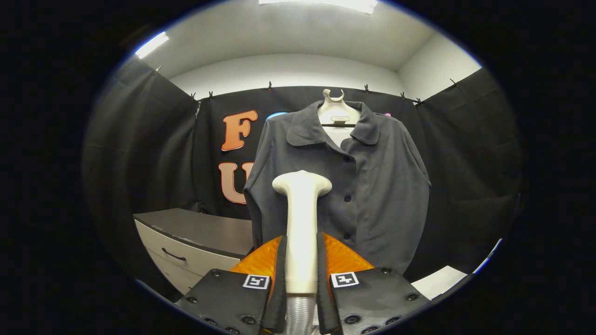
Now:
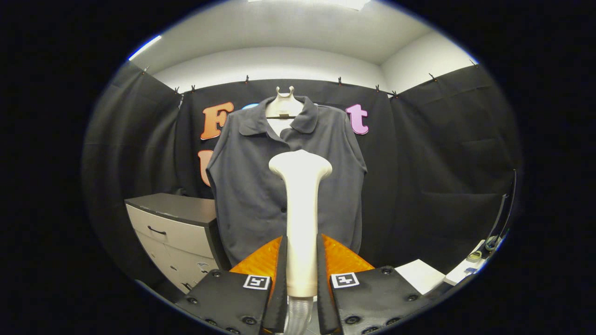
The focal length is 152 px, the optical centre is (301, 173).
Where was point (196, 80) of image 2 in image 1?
[213, 86]
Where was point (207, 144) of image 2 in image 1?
[228, 156]
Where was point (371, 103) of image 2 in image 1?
[399, 111]
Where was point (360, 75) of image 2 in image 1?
[380, 82]
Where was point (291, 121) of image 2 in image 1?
[351, 130]
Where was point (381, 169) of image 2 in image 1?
hidden
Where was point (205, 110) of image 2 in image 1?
[225, 119]
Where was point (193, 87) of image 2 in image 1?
[210, 94]
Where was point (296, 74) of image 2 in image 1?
[320, 81]
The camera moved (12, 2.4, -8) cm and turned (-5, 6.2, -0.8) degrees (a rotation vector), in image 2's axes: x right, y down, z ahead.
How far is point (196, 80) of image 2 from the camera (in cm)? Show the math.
Same point in image 1: (213, 86)
Lens distortion: too large to triangulate
Depth by eye ≈ 105.5 cm
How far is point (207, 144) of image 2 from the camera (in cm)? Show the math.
Same point in image 1: (228, 156)
Lens distortion: too large to triangulate
Depth by eye ≈ 105.7 cm
